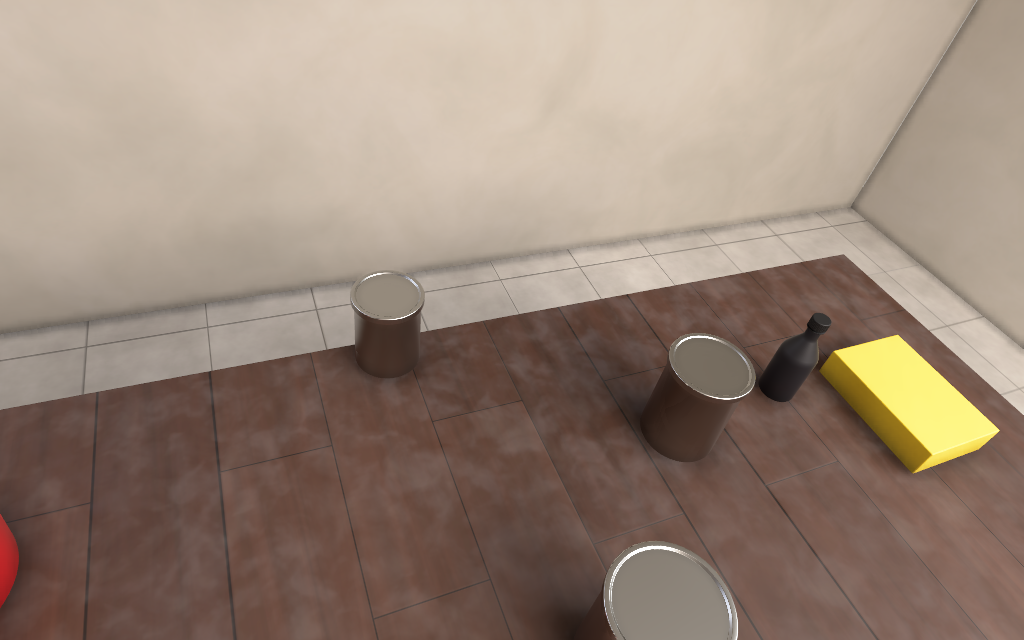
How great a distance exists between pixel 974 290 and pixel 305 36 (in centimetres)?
243.8

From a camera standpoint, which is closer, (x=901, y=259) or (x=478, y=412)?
(x=478, y=412)

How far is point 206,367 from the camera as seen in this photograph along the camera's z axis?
1704mm

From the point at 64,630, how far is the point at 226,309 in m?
1.408

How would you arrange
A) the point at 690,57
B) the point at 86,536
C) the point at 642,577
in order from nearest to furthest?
the point at 642,577
the point at 86,536
the point at 690,57

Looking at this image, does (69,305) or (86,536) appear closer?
(86,536)

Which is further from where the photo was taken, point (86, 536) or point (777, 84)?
point (777, 84)

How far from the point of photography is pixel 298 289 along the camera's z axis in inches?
77.14

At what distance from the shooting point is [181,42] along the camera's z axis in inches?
53.93

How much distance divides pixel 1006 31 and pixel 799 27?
0.773m

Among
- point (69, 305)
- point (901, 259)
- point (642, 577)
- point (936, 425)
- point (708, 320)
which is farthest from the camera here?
point (901, 259)

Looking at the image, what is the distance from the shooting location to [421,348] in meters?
0.854

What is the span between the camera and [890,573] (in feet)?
2.332

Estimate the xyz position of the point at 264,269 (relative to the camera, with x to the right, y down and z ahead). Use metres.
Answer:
(-0.727, -0.148, 1.860)

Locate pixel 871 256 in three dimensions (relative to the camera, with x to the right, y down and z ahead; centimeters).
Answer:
(143.6, -25.4, 253.0)

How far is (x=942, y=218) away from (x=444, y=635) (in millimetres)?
2592

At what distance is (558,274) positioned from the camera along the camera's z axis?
2.184m

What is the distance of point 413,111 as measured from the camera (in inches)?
66.40

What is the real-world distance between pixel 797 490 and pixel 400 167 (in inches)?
54.08

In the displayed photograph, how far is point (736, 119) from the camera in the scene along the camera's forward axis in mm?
2153

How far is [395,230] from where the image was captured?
1940 millimetres

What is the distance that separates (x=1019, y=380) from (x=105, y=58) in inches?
109.37

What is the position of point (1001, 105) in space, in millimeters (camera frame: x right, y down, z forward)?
(1678, -736, 2172)
